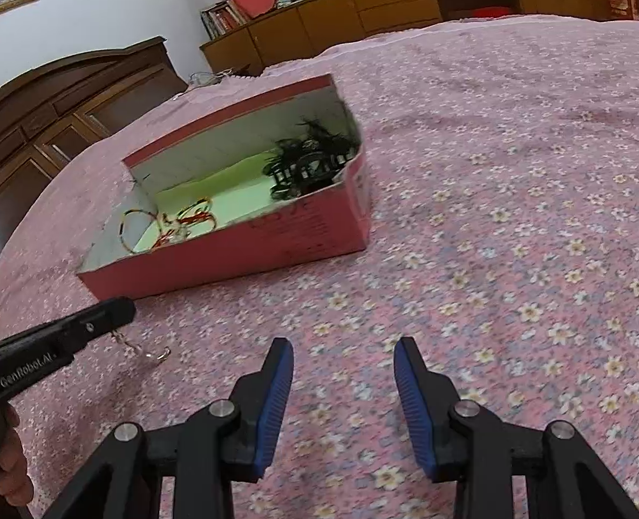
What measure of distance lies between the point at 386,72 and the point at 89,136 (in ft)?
4.018

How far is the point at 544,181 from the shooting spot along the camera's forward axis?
0.177 metres

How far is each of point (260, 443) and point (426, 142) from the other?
0.890 ft

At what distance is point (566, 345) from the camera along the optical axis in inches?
4.45

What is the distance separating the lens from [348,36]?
1807mm

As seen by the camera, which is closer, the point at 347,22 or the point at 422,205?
the point at 422,205

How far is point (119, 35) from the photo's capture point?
1270 millimetres

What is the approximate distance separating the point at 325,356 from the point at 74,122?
1.440 metres

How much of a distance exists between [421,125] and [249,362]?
266 mm

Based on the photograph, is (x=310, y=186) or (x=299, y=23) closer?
(x=310, y=186)

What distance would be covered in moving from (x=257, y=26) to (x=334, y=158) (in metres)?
2.225

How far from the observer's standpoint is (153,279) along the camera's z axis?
0.802 feet

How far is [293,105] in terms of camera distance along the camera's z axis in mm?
295

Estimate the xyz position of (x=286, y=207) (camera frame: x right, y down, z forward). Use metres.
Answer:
(-0.020, -0.030, 0.193)

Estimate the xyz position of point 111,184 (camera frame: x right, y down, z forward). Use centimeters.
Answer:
(-45.7, -16.4, 61.1)

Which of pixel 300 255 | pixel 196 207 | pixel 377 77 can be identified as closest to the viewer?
pixel 300 255

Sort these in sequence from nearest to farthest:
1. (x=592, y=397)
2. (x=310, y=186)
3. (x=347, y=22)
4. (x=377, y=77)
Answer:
(x=592, y=397), (x=310, y=186), (x=377, y=77), (x=347, y=22)

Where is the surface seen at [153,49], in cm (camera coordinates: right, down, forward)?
(-98.9, -121.0, 146.5)

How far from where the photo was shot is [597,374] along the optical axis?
0.098 meters

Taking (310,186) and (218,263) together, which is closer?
(218,263)

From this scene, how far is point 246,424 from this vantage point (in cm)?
7.6

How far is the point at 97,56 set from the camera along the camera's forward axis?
1.105 metres
